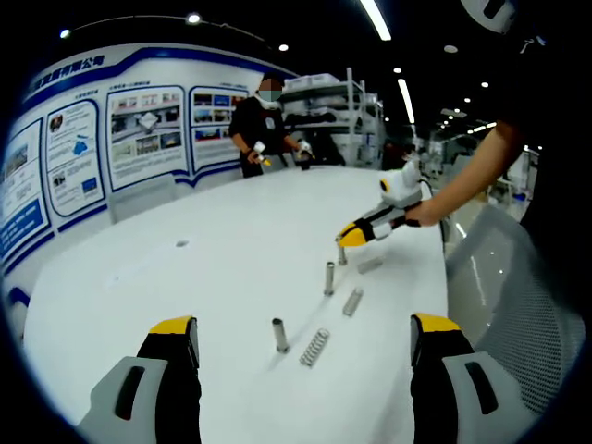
the point at (x=238, y=307)-the table at (x=268, y=217) closer to camera: The point at (x=238, y=307).
the point at (x=306, y=391) camera distance: 6.0 inches.
the point at (x=446, y=200) vs the point at (x=142, y=153) nearer: The point at (x=446, y=200).
deeper object, the point at (x=134, y=263) vs the point at (x=166, y=108): The point at (x=166, y=108).
